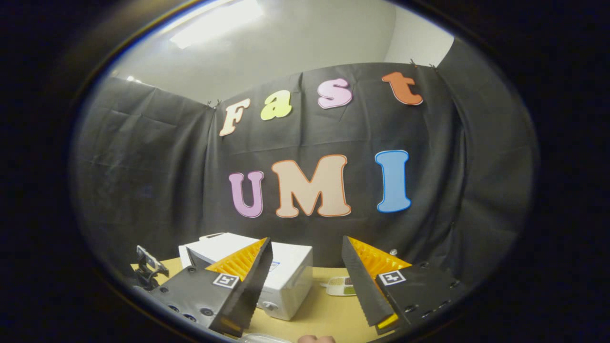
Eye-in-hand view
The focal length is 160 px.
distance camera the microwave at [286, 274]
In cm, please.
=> ~31.0 centimetres
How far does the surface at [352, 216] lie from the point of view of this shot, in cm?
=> ~62.6 centimetres
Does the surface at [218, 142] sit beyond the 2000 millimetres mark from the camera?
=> no
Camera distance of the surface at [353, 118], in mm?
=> ~644 millimetres
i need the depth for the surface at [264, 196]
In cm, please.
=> ~78.5 centimetres
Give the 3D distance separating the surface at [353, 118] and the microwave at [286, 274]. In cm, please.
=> ~72.8 centimetres
